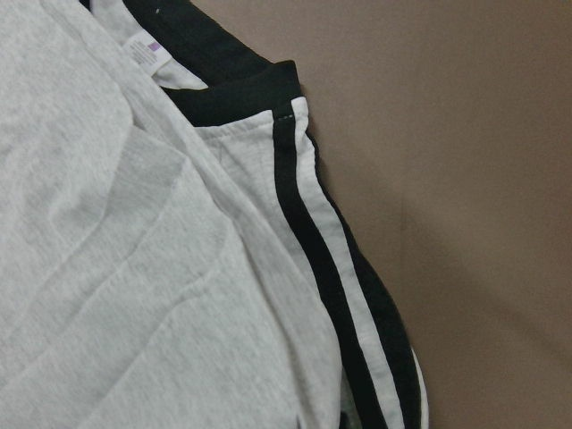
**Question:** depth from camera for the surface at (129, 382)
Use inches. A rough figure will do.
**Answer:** about 8 inches

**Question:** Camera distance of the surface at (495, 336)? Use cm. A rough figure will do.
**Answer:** about 18 centimetres

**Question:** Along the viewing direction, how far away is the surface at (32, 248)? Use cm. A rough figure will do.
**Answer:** about 23 centimetres

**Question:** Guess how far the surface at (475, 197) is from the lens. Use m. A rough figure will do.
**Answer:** about 0.19 metres

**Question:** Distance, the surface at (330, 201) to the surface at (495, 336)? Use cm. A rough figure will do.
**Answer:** about 9 centimetres

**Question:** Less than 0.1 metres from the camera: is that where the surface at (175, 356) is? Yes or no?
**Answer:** no

